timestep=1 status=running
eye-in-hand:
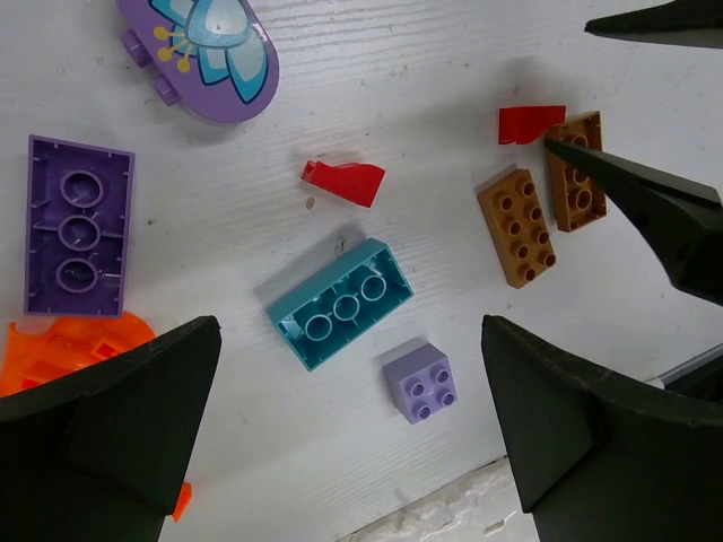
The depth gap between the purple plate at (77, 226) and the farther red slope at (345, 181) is 4 centimeters.
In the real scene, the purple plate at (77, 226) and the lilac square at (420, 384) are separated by 17 centimeters, point to point.
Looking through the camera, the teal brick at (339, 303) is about 21 centimeters away.
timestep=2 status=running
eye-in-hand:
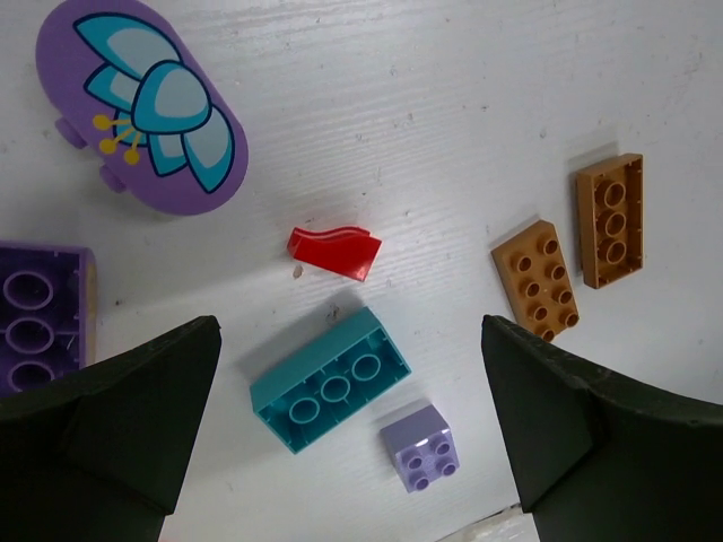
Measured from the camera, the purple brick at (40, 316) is 14 centimeters away.
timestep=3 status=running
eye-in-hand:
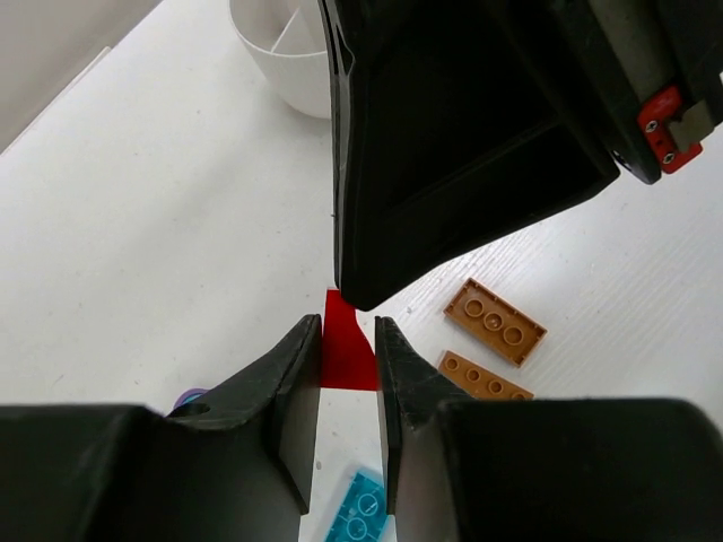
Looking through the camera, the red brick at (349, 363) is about 14 centimeters away.
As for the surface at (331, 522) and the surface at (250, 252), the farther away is the surface at (250, 252).
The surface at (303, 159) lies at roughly 39 centimeters from the camera.
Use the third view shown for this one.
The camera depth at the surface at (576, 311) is 30 centimeters.
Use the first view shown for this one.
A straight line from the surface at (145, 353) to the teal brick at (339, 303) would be 11 centimeters long.
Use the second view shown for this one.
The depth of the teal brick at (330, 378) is 19 centimeters.
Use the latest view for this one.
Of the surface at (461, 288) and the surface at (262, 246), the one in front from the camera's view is the surface at (461, 288).
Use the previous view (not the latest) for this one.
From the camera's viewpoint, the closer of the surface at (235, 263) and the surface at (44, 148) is the surface at (44, 148).
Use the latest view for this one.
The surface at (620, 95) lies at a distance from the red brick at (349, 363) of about 10 centimeters.
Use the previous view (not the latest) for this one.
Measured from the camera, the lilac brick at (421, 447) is 22 centimeters away.
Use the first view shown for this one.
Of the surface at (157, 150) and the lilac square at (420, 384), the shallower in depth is the surface at (157, 150).
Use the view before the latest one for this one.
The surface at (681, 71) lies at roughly 22 centimeters from the camera.
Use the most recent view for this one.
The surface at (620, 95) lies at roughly 8 centimeters from the camera.
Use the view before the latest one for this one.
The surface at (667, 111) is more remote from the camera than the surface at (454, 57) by 4 centimeters.
